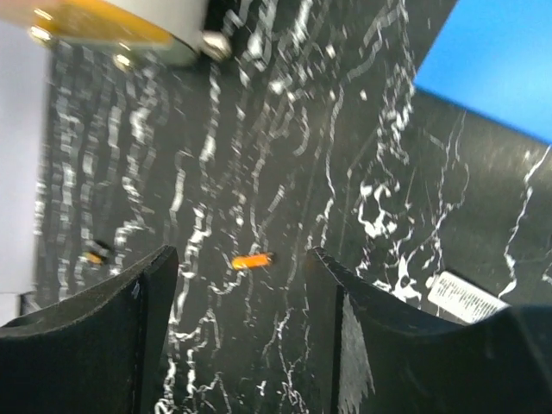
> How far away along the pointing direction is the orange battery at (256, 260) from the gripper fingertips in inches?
Approx. 4.2 inches.
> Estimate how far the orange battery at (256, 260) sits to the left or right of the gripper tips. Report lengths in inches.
0.3 inches right, approximately.
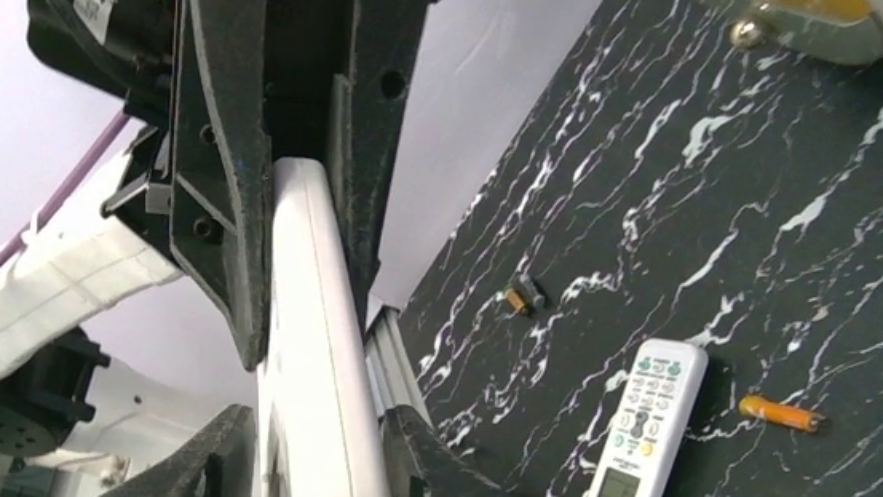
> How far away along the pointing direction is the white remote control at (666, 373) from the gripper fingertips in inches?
Approx. 7.1 inches.
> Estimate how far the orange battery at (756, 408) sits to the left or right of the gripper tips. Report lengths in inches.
9.5 inches right, approximately.
